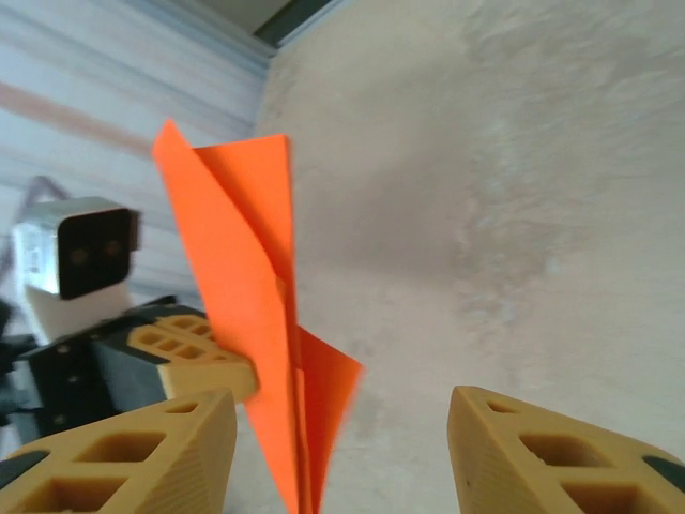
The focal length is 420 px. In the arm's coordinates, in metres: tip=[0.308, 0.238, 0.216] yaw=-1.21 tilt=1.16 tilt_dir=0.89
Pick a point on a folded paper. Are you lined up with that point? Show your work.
Folded paper: pixel (248, 301)
Where the gripper would land if it went straight down: (651, 433)
Gap right in the picture ≈ -0.087 m
Gap up in the picture ≈ 0.051 m
Picture right, in the arm's axes = (cos(yaw), sin(yaw)) = (cos(-1.21), sin(-1.21)) = (0.353, -0.936)
Picture up, in the arm's axes = (-sin(yaw), cos(yaw)) = (0.936, 0.353)
Move = gap right * picture right + gap up * picture up = -0.087 * (0.353, -0.936) + 0.051 * (0.936, 0.353) = (0.017, 0.099) m
Target = tip + move = (0.308, 0.238) + (0.017, 0.099) = (0.325, 0.337) m
Distance to move = sqrt(0.017^2 + 0.099^2) = 0.100 m
Lined up (within 0.02 m)? 0.100 >= 0.02, so no
